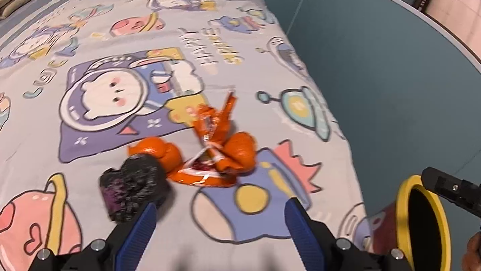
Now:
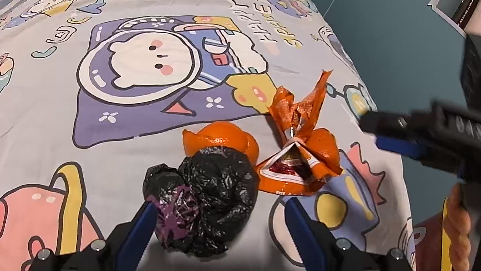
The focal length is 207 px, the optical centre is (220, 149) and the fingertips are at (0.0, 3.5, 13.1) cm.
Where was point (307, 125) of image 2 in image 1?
[218, 132]
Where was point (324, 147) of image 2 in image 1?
[238, 147]
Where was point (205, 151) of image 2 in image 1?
[132, 157]
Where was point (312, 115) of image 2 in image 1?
[221, 124]
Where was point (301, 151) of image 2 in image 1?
[211, 152]
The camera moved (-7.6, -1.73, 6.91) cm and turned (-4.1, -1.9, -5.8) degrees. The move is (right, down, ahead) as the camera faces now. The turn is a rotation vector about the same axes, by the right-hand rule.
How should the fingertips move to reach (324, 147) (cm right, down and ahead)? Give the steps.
In image 1: (238, 147)
Lens distortion: too large to triangulate
Depth ≈ 20.0 cm
Right of the camera ≈ 11.1 cm
Down from the camera ≈ -0.2 cm
From the fingertips = (right, down, depth) - fingertips = (11.1, -0.2, 20.0) - (0.0, 3.5, 13.1) = (11.1, -3.7, 6.9) cm
Between the fingers? no
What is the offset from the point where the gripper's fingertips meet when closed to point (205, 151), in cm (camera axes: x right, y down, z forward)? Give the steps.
In image 1: (132, 157)
Lens distortion: too large to triangulate
Depth ≈ 14.2 cm
Right of the camera = (x - centre x) * depth / focal length = (205 - 220) * 14.2 / 207 = -1.0 cm
Down from the camera = (y - centre y) * depth / focal length = (151 - 149) * 14.2 / 207 = 0.1 cm
From the fingertips = (right, down, depth) - fingertips = (-1.0, 0.1, 14.2) - (0.0, 3.5, 13.1) = (-1.0, -3.4, 1.1) cm
Between the fingers? no
